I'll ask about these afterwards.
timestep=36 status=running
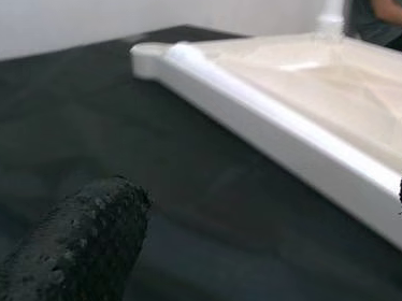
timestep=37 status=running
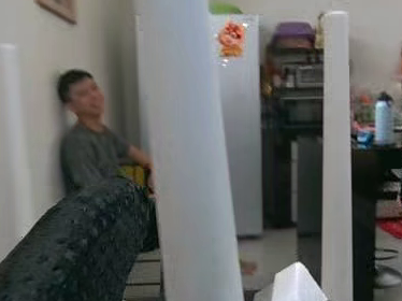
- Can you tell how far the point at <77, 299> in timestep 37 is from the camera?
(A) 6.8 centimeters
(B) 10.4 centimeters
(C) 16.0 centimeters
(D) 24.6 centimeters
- (A) 6.8 centimeters
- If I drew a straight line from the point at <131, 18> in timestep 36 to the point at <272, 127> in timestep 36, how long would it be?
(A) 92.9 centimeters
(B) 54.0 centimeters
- (B) 54.0 centimeters
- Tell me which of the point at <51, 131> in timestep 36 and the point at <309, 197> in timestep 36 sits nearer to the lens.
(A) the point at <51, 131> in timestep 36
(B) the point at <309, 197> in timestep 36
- (B) the point at <309, 197> in timestep 36
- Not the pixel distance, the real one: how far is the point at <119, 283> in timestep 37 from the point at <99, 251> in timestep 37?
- 1.1 centimeters
